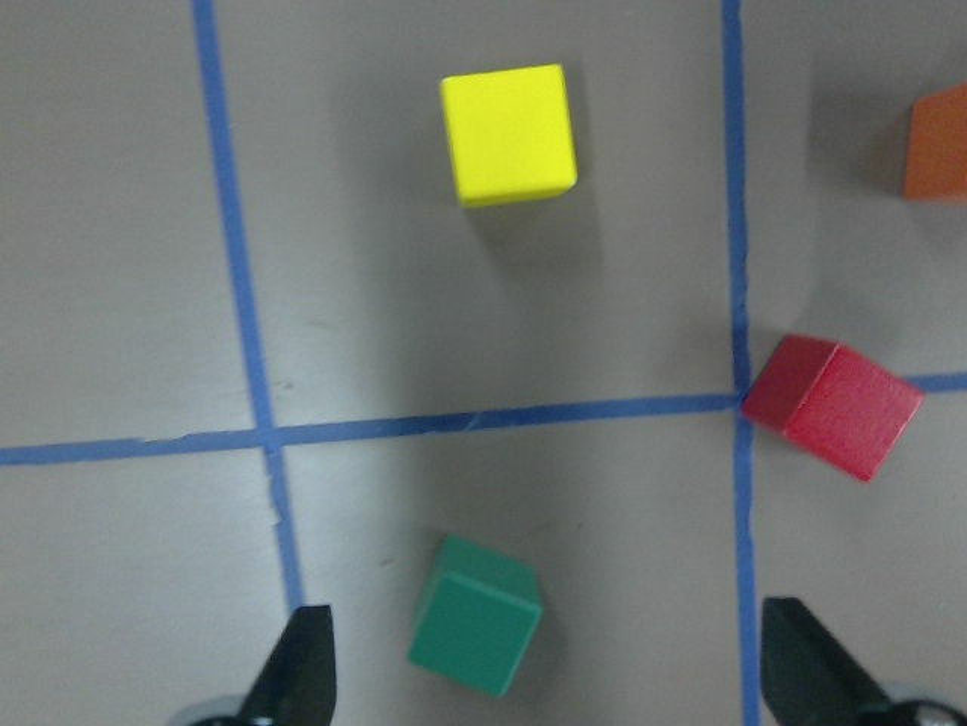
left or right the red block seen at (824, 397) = Right
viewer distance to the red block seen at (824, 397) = 32 cm
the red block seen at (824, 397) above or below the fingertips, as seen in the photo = Above
